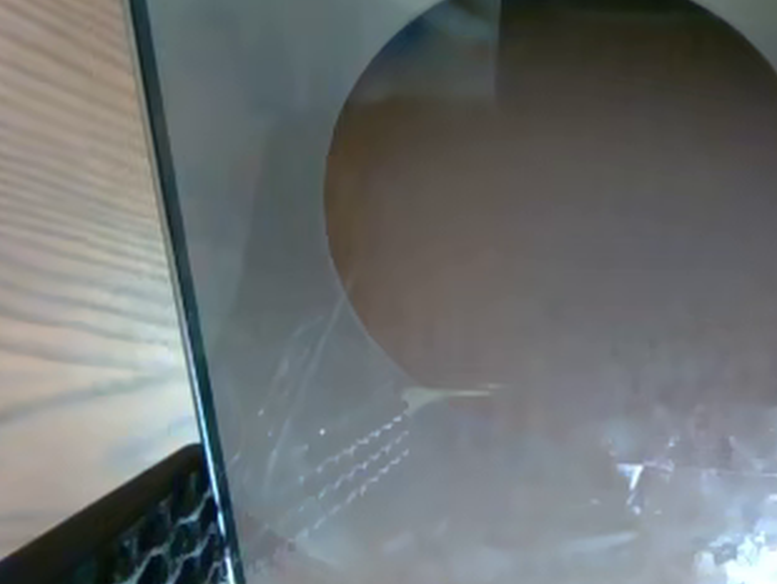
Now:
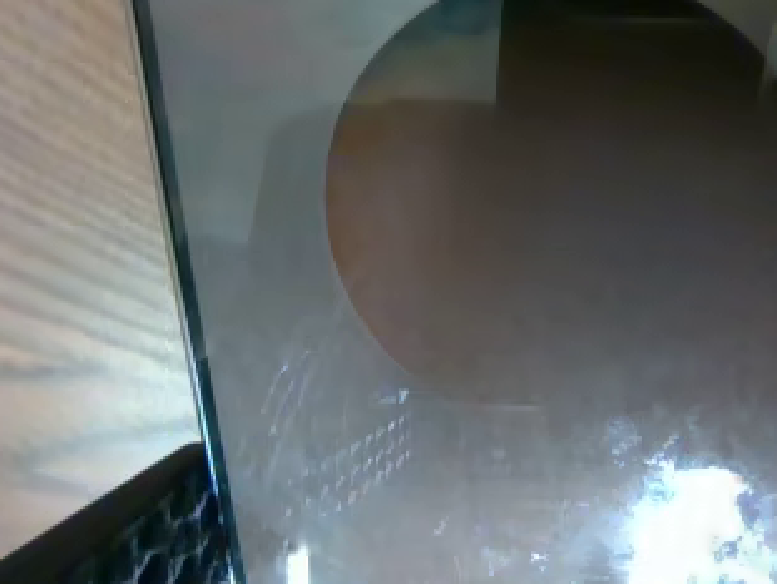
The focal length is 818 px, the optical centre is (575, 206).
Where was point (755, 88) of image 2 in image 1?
moved
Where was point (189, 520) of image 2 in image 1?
on the gripper
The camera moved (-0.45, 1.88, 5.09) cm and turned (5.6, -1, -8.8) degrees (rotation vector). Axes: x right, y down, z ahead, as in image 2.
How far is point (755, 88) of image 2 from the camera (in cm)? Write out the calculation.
Same point in image 1: it moved, so can't triangulate
Depth ≈ 7.3 cm
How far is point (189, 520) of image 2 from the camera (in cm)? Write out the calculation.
Same point in image 1: it moves with the camera, so can't triangulate
Depth ≈ 8.6 cm
